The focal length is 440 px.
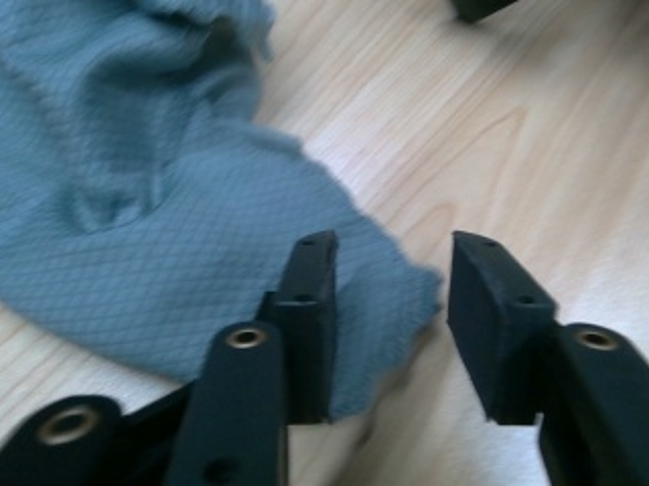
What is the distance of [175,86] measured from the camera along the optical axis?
130 mm

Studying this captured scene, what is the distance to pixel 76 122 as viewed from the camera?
11.5cm

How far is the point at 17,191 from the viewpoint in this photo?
125mm

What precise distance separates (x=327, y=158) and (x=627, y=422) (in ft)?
0.351

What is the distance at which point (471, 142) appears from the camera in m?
0.142

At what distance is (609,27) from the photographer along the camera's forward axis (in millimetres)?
169

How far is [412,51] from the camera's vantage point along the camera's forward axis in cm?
16.2

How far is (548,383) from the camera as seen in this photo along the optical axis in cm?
6.7

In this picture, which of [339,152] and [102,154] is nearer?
[102,154]

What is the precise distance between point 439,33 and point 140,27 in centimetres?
10.7

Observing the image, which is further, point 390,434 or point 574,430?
point 390,434

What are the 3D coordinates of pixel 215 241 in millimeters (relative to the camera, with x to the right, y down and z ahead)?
(-24, 0, 99)

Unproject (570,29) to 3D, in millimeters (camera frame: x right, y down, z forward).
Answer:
(98, -85, 169)

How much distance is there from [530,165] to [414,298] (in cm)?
7.2

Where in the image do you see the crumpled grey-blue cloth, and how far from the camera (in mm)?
(124,203), 111 mm

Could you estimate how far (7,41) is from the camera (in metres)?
0.114

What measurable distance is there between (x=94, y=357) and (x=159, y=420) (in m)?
0.057

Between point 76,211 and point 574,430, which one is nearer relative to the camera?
point 574,430
